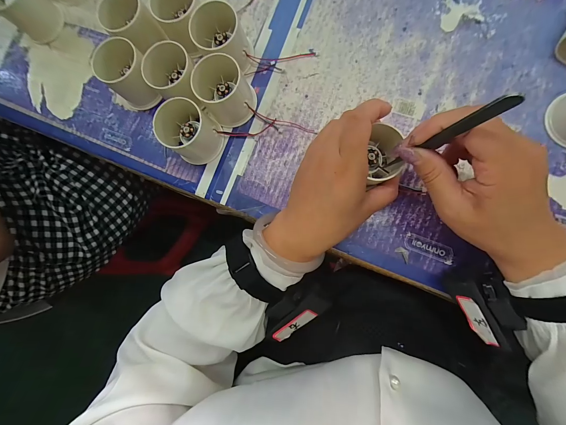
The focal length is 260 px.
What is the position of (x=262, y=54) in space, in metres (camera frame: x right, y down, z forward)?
(-0.023, -0.181, 0.295)

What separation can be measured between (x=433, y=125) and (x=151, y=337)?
0.297m

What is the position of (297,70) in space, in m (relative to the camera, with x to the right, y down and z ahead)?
(0.016, -0.160, 0.291)

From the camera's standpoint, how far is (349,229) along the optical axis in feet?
0.734

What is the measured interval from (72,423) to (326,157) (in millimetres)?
292

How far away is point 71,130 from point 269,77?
10.05 inches

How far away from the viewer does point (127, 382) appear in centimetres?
22.1

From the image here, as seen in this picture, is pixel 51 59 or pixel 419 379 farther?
pixel 51 59

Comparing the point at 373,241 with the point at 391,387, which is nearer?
the point at 391,387

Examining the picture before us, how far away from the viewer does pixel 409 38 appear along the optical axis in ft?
0.903

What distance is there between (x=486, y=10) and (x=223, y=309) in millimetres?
399

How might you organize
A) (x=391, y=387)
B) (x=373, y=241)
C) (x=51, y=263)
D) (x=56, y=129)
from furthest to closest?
(x=51, y=263) → (x=56, y=129) → (x=373, y=241) → (x=391, y=387)

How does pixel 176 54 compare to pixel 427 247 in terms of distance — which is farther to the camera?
pixel 176 54

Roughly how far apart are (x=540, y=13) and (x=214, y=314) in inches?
17.11

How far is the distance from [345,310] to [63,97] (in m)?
0.434

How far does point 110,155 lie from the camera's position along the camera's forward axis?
12.18 inches

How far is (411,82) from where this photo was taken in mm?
272

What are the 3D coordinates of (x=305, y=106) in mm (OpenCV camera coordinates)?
(24, -117, 285)

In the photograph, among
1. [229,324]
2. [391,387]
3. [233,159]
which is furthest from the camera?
[233,159]

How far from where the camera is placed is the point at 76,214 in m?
0.443

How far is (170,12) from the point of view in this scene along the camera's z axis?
0.287m

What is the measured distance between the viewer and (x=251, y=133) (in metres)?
0.289

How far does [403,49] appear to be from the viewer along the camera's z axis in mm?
276
